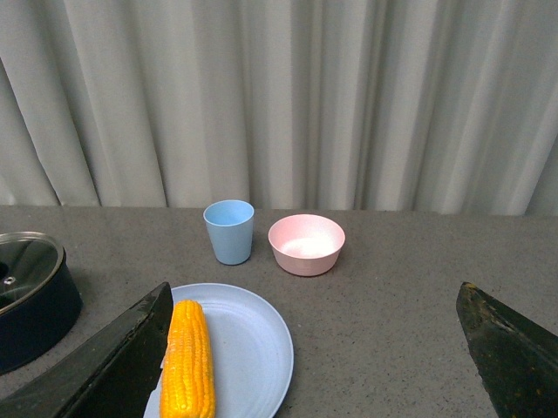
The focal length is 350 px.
* **the point at (520, 160) or the point at (527, 331) farther away:** the point at (520, 160)
* **the point at (292, 362) depth:** 0.368 m
* **depth reading for the point at (441, 19):** 0.543 m
* **camera range to the point at (486, 271):** 0.535 m
* **sensor-to-point at (198, 24) distance:** 0.533 m
